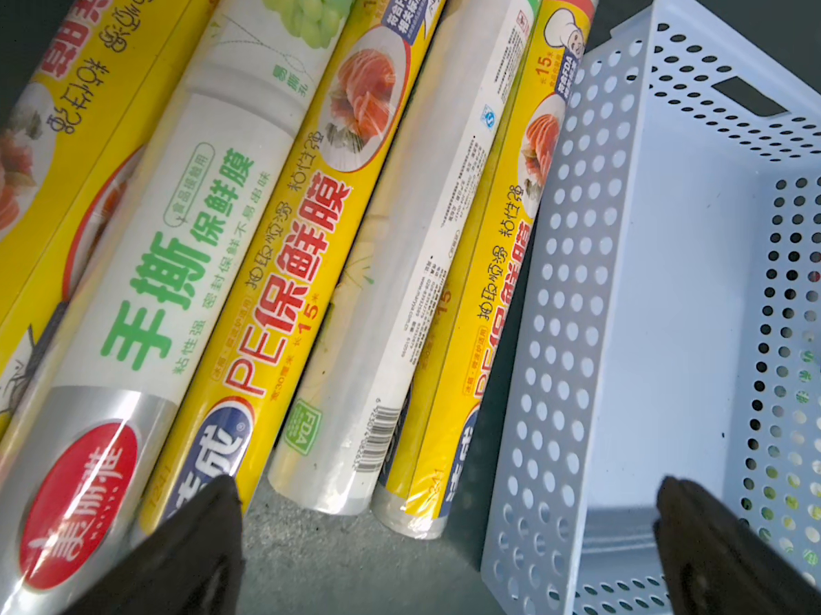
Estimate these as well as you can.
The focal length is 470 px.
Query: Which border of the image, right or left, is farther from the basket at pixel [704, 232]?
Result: left
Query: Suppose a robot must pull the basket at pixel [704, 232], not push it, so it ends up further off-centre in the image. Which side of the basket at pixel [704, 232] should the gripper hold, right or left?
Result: right
